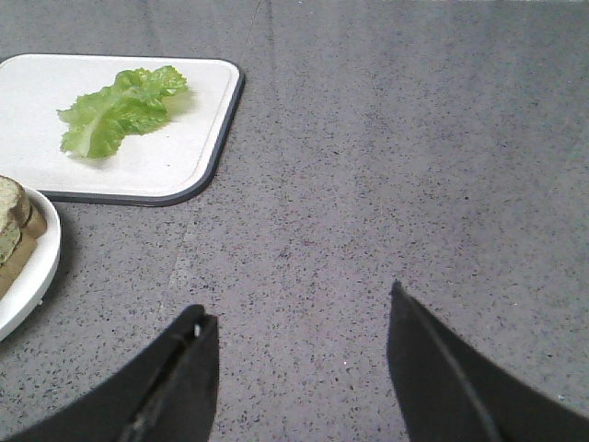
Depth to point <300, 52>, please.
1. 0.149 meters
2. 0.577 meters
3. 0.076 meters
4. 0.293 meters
2.

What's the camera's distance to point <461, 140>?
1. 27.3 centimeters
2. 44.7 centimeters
2.

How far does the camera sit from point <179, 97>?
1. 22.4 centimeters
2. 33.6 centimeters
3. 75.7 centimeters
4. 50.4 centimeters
4.

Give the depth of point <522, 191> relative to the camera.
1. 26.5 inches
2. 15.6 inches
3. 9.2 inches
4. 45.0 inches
2.

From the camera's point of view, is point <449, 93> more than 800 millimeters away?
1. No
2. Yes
1.

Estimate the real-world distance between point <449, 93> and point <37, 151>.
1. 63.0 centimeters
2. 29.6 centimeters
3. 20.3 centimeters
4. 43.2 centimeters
4.

